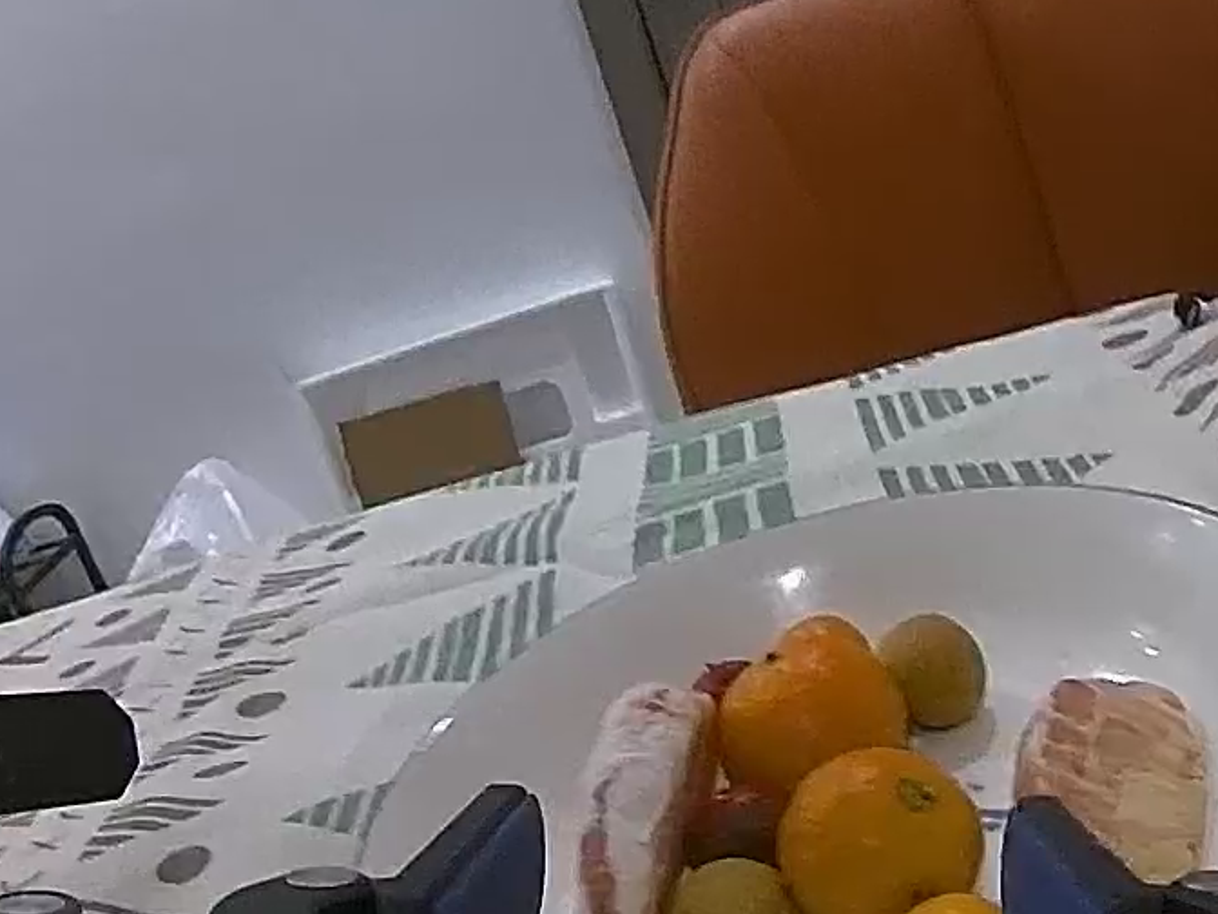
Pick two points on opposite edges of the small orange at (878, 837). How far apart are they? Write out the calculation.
Actual span ≈ 3.6 cm
Edge pixels: (795, 893), (956, 786)
Apparent span = √((956 − 795)² + (893 − 786)²) = 193 px
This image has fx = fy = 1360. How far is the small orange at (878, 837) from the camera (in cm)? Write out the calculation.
Depth = focal length × actual span ÷ apparent span = 1360 × 3.6 ÷ 193 = 25.4 cm
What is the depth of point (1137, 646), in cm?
29.9
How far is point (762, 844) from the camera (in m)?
0.265
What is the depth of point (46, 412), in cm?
184.6
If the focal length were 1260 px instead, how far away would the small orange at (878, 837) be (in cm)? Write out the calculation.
Depth = focal length × actual span ÷ apparent span = 1260 × 3.6 ÷ 193 = 23.5 cm
